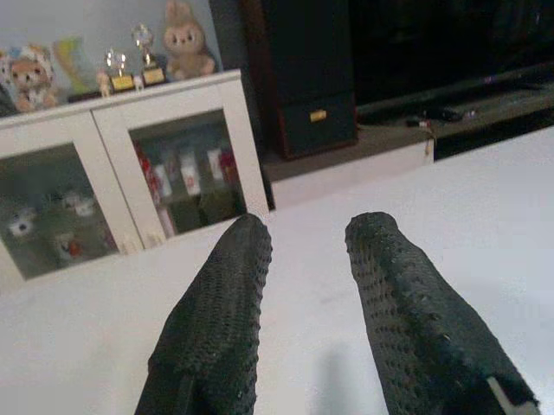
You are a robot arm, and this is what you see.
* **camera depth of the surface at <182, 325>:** 6cm
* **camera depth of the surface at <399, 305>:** 7cm
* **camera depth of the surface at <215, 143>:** 91cm
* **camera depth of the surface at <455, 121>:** 105cm
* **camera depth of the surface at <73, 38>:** 94cm
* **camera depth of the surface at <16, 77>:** 88cm
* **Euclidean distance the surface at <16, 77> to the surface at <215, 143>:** 52cm
